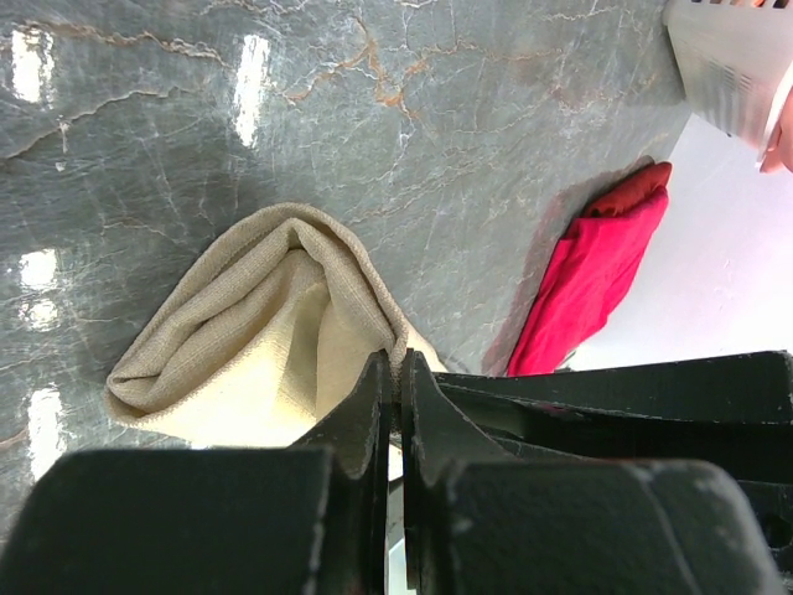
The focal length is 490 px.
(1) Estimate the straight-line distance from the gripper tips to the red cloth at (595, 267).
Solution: My estimate: 39.1 centimeters.
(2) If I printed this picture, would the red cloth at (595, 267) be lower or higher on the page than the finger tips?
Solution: In the picture, the red cloth at (595, 267) appears higher than the finger tips.
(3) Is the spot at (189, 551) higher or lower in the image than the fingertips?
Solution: In the image, the spot at (189, 551) appears lower than the fingertips.
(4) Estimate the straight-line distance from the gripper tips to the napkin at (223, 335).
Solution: My estimate: 6.0 centimeters.
